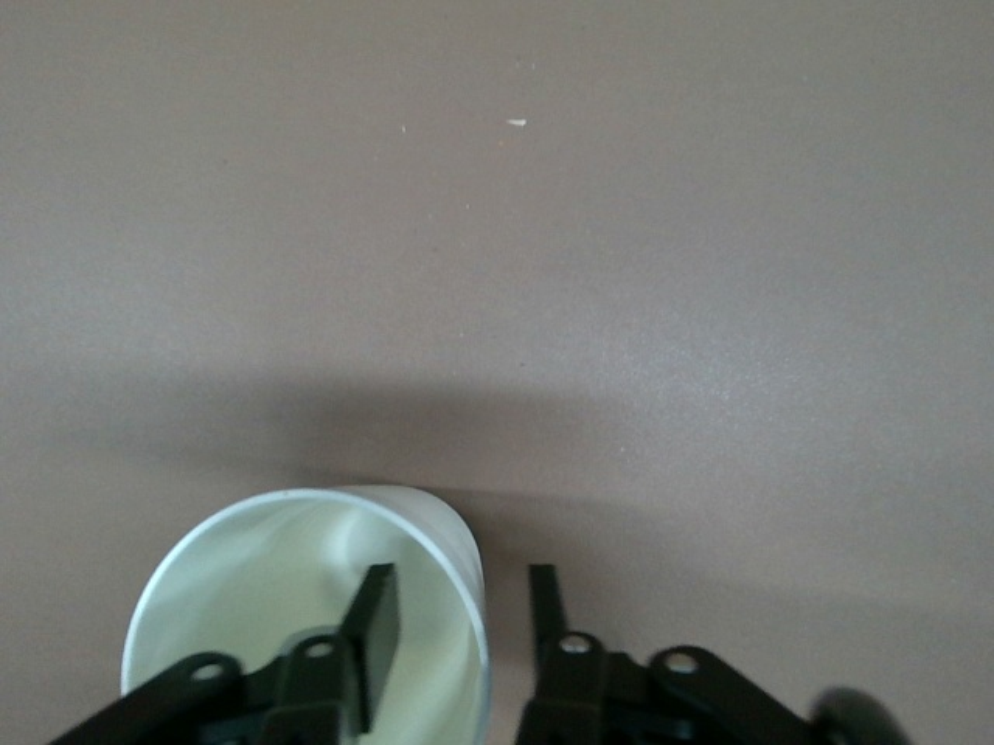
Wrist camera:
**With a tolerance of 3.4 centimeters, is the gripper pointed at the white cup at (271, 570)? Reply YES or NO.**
NO

